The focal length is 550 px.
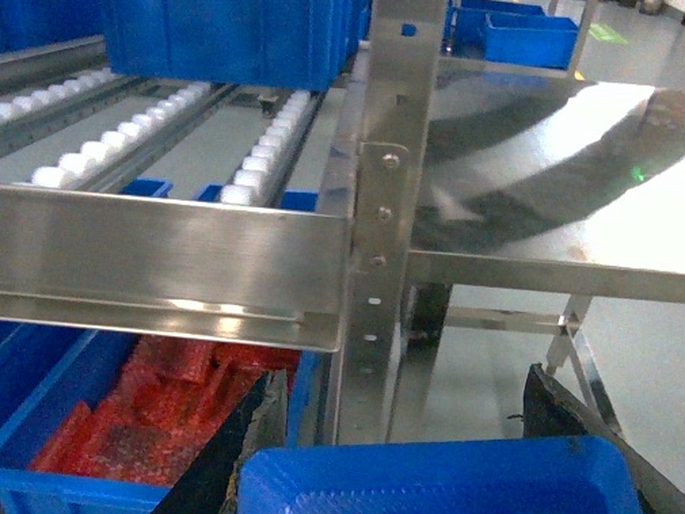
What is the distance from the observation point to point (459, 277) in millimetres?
530

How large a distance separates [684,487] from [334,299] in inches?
48.87

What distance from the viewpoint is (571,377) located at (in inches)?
56.29

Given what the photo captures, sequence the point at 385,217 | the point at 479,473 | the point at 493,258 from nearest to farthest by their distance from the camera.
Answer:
the point at 479,473 < the point at 385,217 < the point at 493,258

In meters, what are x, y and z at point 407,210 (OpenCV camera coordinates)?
(0.053, -0.037, 0.448)

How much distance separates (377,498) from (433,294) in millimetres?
529

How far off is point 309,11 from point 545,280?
457mm

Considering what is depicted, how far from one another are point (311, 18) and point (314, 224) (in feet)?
1.635

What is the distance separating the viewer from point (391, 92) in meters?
0.392

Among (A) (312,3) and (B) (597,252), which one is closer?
(B) (597,252)

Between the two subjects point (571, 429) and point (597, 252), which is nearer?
point (571, 429)

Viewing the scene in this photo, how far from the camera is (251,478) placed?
67mm

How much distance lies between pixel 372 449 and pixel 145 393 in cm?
84.2

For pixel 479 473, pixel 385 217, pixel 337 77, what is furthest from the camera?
pixel 337 77

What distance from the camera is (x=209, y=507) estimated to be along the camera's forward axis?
6.3 cm

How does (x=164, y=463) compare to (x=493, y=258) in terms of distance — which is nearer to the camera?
(x=493, y=258)

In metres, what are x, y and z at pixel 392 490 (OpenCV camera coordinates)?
(0.006, 0.026, 0.060)

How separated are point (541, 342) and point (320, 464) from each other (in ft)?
5.260

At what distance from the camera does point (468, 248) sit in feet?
1.745

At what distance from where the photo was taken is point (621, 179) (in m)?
0.694

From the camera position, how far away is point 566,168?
0.711 m

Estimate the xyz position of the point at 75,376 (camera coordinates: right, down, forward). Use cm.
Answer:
(-37.7, 17.0, 78.0)

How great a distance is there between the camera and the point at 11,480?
0.601 m
